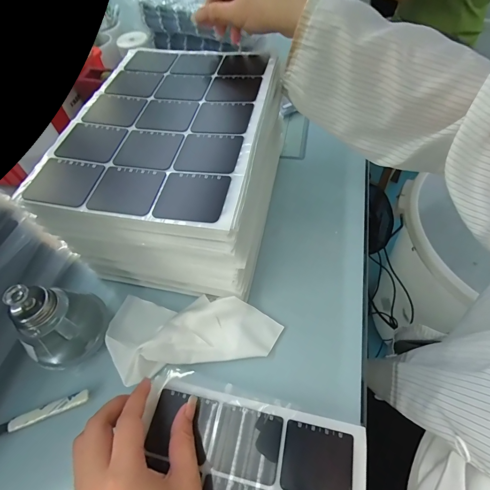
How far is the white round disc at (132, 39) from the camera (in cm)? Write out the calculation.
Opposite edges: (116, 43), (148, 36)
Physical size ≈ 6.4 cm
Size in the image = √((148 - 116)² + (43 - 36)²) = 33 px
Focal length ≈ 300 px
Depth = focal length × physical size / size in the image = 300 × 6.4 / 33 = 58.2 cm
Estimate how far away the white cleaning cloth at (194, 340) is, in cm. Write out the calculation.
Opposite edges: (112, 362), (282, 325)
Physical size ≈ 18.1 cm
Size in the image = √((282 - 112)² + (362 - 325)²) = 174 px
Depth = focal length × physical size / size in the image = 300 × 18.1 / 174 = 31.2 cm
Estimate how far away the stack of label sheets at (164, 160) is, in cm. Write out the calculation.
Opposite edges: (14, 194), (272, 194)
Physical size ≈ 31.3 cm
Size in the image = 272 - 14 = 258 px
Depth = focal length × physical size / size in the image = 300 × 31.3 / 258 = 36.4 cm
